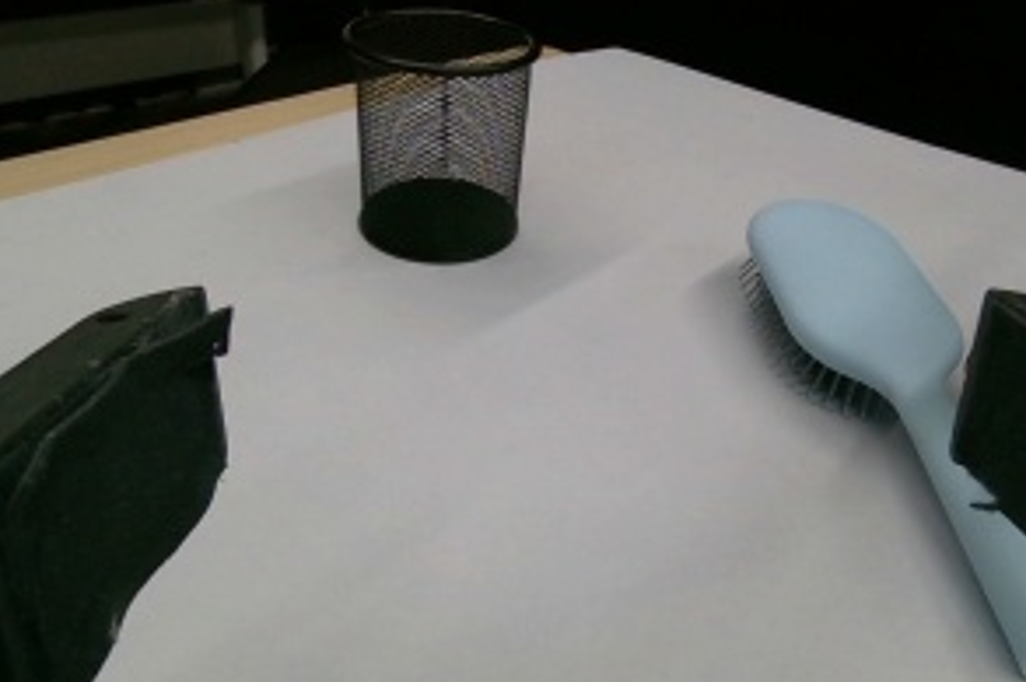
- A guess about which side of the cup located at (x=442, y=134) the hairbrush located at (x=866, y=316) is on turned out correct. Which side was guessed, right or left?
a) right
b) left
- a) right
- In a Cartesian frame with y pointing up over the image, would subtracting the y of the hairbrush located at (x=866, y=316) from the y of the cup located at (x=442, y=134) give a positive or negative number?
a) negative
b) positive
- b) positive
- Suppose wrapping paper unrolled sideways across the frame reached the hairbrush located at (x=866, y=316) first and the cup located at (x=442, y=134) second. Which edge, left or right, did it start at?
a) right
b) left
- a) right
